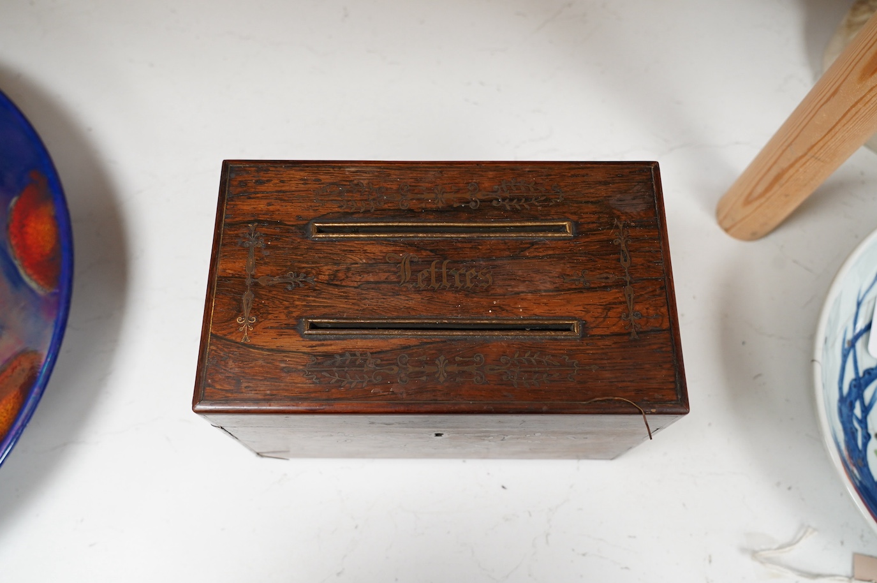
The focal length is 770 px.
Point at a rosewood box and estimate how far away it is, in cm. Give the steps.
Pixel: (439, 309)
Edges: (207, 309), (673, 312)
Apparent span = √((673 − 207)² + (312 − 309)²) = 466 px
Physical span ≈ 22.3 cm
Depth = focal length × physical span / apparent span = 770 × 22.3 / 466 = 36.8 cm
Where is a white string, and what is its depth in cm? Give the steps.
Pixel: (792, 571)
Edges: (752, 550), (858, 580)
Apparent span = √((858 − 752)² + (580 − 550)²) = 110 px
Physical span ≈ 5.9 cm
Depth = focal length × physical span / apparent span = 770 × 5.9 / 110 = 41.3 cm
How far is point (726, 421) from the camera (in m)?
0.436
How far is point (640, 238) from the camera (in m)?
0.374
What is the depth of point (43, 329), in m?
0.420
